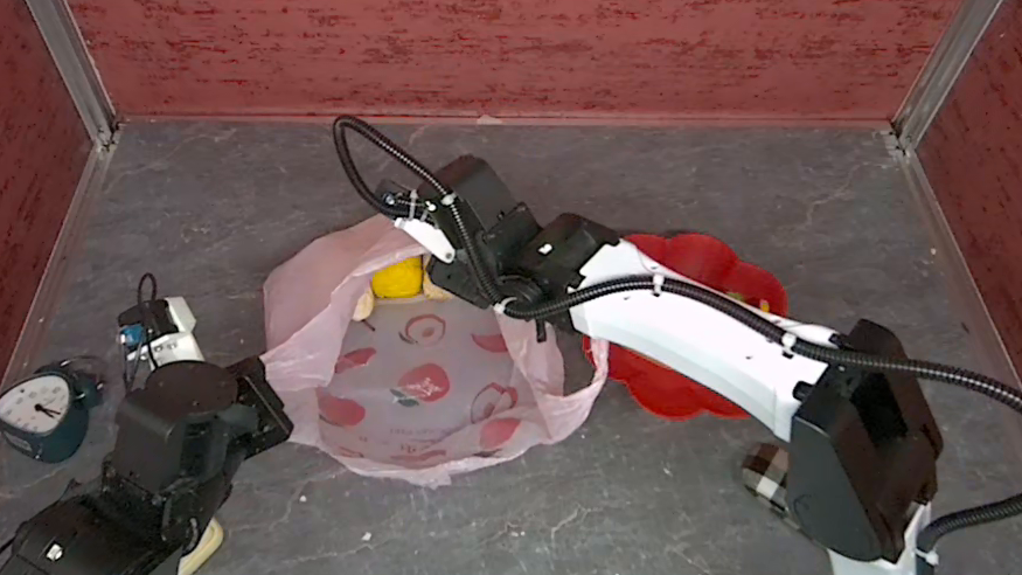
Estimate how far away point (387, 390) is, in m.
0.952
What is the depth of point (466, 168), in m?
0.677
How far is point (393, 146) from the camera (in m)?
0.652
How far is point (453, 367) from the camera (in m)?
0.967
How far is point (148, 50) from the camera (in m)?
1.173
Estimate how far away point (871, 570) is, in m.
0.562
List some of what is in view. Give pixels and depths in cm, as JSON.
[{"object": "green alarm clock", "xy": [35, 409], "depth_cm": 89.7}]
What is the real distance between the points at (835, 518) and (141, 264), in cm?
85.9
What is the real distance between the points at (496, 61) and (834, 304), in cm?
54.3
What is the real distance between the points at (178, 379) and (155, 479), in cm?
6.3
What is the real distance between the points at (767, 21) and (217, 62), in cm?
76.1
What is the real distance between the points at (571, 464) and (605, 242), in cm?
37.8
